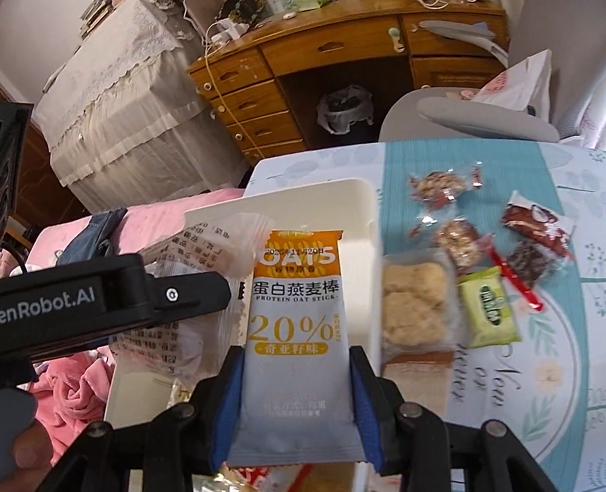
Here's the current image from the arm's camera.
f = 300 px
Out of point [156, 298] and point [172, 424], which one is the farther away? Answer in JSON.

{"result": "point [156, 298]"}

How much distance separates the camera from the green packet? [cm] Answer in JSON.

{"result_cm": 21.6}

